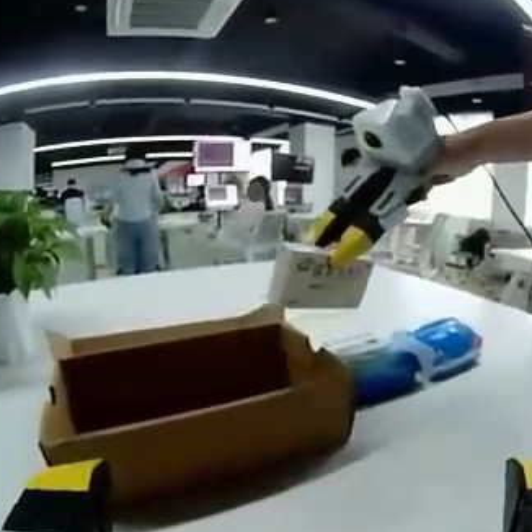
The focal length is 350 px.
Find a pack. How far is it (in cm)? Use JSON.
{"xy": [319, 278], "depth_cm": 35.8}
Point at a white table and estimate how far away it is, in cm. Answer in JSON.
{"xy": [420, 493], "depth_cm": 28.0}
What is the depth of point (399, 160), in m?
0.317
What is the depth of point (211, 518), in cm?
25.1
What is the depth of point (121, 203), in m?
2.431
